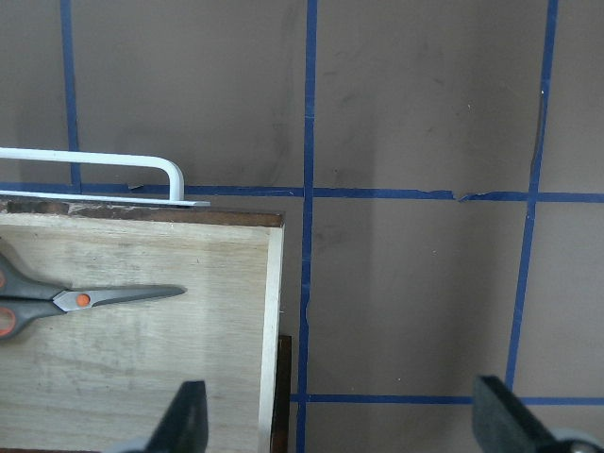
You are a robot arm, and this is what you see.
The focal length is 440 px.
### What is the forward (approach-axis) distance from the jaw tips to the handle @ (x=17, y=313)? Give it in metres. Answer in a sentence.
The fingertips would come level with the handle @ (x=17, y=313) after a forward move of 0.181 metres.

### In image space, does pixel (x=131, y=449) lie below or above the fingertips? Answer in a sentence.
Pixel (x=131, y=449) appears below the fingertips in the image.

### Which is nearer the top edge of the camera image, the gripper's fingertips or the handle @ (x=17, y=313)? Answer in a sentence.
The handle @ (x=17, y=313) is closer to the top edge than the gripper's fingertips.

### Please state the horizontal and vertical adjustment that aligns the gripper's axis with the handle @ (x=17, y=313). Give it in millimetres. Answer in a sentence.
The in-plane displacement from the gripper axis to the handle @ (x=17, y=313) amounts to 238 millimetres to the left and 27 millimetres down.

